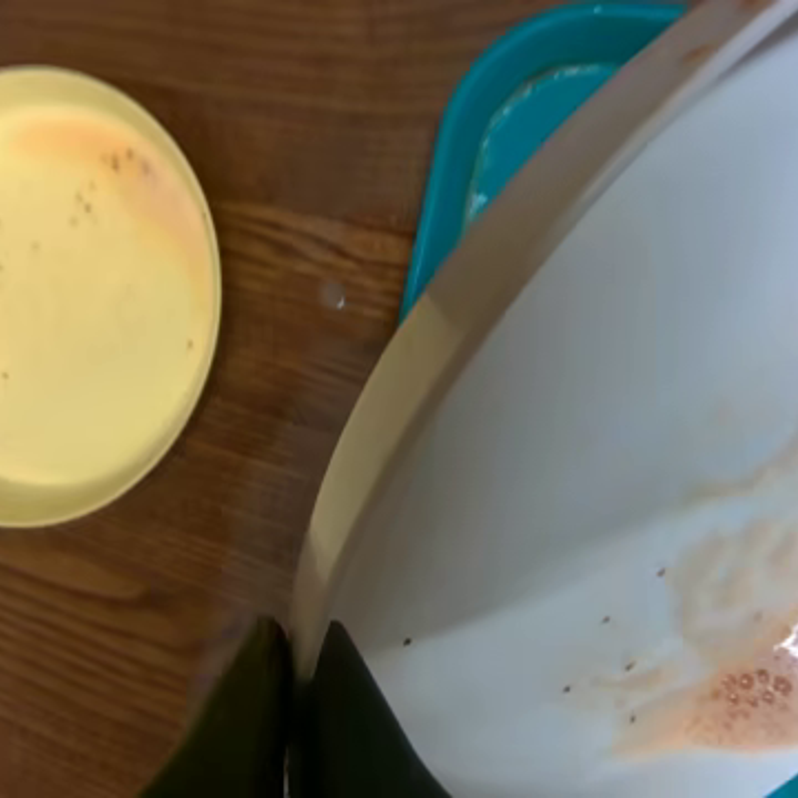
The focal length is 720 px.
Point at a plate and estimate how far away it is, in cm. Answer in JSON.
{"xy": [23, 284], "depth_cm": 31.0}
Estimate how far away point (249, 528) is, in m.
0.286
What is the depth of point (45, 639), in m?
0.312
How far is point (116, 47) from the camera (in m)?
0.299
